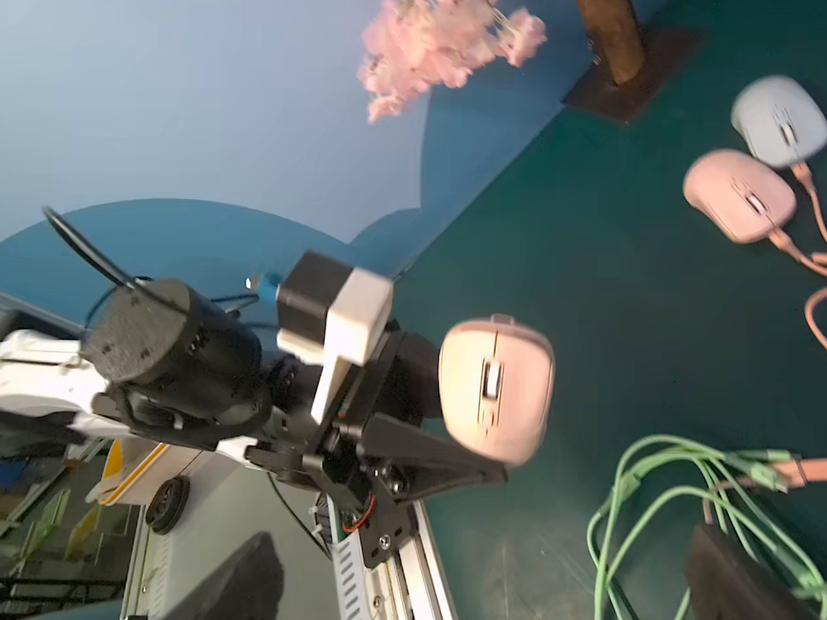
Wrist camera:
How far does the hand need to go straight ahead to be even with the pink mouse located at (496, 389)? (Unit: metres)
0.107 m
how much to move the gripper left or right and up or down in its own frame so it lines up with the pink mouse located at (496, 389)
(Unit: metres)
0.010 m to the right; 0.034 m down
